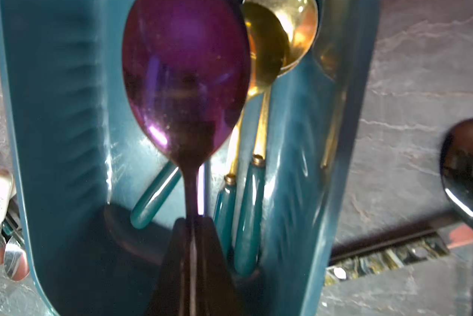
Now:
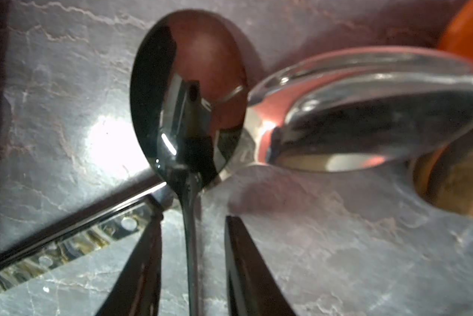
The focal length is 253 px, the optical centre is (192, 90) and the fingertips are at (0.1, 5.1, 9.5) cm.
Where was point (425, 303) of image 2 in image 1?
out of view
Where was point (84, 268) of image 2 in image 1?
[360, 289]
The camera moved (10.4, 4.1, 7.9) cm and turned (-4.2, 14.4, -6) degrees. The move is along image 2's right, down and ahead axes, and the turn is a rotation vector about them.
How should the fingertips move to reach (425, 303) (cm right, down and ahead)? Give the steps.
In image 1: out of view, so can't triangulate
Depth ≈ 10.8 cm
Right of the camera ≈ 9.9 cm
Down from the camera ≈ 8.5 cm
From the fingertips = (right, down, depth) - fingertips = (9.9, 8.5, 10.8) - (0.1, 5.1, 9.5) = (9.8, 3.4, 1.3) cm
Is that point where the fingertips would close? no
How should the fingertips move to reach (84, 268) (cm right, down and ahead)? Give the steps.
In image 1: (360, 289)
Lens distortion: small
Corrected for the turn = (360, 289) rotated by (4.2, -14.4, 6) degrees = (258, 252)
Shift in x = 258 - 84 = 174 px
Pixels from centre = 258 - 192 = 66 px
Depth = (focal length * move right - pixels from centre * move ahead) / shift = (253 * 10.4 - 66 * 7.9) / 174 = (2631.2 - 521.4) / 174 = 2109.8 / 174 = 12.1 cm
Right of the camera ≈ -5.2 cm
Down from the camera ≈ 8.0 cm
From the fingertips = (right, down, depth) - fingertips = (-5.2, 8.0, 12.1) - (0.1, 5.1, 9.5) = (-5.3, 2.9, 2.6) cm
Is that point where the fingertips would close? no
